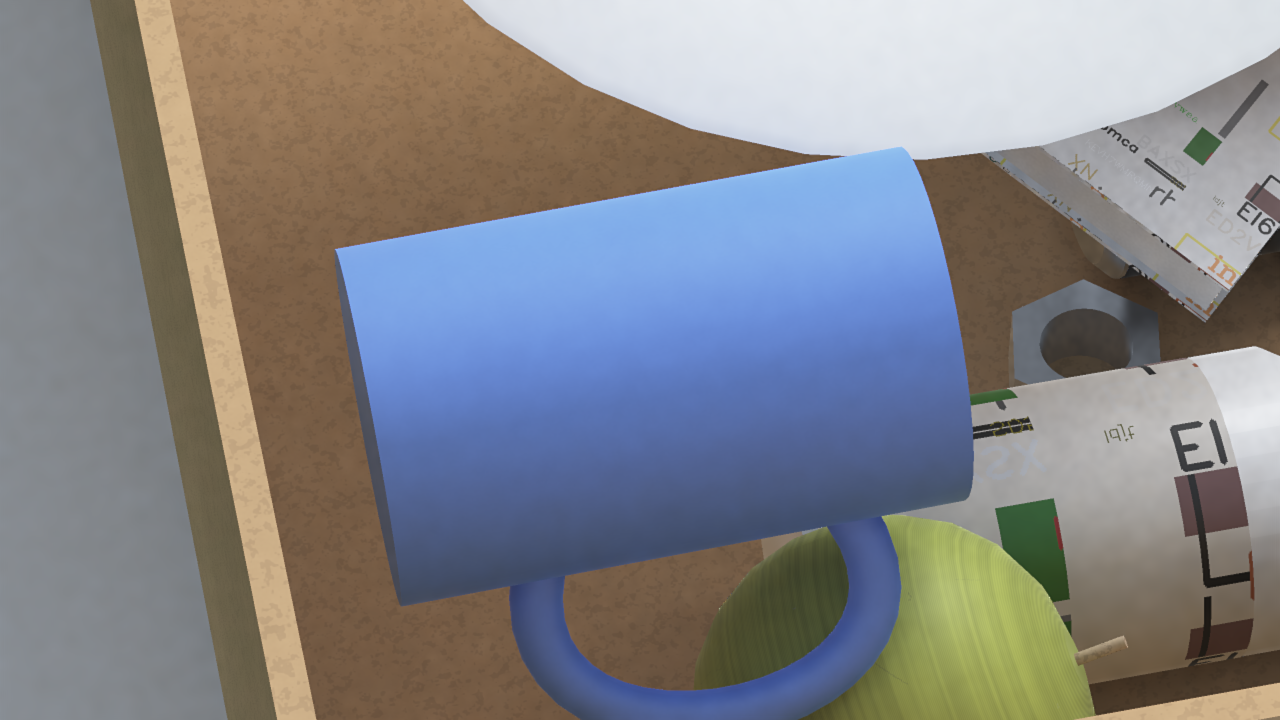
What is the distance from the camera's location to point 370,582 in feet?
3.612

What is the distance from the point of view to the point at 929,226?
3.019 ft

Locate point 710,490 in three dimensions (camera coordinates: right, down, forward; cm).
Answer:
(1.3, 2.4, 92.0)

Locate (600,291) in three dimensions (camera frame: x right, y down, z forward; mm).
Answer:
(-7, -12, 914)

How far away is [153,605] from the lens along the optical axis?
1101mm

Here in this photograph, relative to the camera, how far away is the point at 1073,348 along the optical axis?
1135 mm

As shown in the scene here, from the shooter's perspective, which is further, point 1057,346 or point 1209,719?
point 1057,346

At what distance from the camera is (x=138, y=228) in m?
1.127

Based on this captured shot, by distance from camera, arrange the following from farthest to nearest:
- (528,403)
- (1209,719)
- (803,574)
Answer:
1. (803,574)
2. (528,403)
3. (1209,719)

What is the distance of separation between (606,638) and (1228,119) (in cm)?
17.5

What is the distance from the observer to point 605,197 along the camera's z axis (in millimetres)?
1166

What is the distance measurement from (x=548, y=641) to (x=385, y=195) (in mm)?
245

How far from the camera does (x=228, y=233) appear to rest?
116.0cm

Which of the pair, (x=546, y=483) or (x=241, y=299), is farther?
(x=241, y=299)

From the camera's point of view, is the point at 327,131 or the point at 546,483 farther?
the point at 327,131

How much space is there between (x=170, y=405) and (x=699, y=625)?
126mm

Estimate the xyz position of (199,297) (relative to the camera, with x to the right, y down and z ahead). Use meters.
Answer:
(-0.075, -0.011, 0.873)

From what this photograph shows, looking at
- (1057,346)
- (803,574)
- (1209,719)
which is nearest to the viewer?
(1209,719)

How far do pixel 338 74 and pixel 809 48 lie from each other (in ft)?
0.725

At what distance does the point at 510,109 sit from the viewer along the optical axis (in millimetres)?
1182

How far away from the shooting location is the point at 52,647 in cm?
109.5

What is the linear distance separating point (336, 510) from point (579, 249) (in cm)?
20.7

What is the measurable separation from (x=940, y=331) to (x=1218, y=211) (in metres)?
0.189
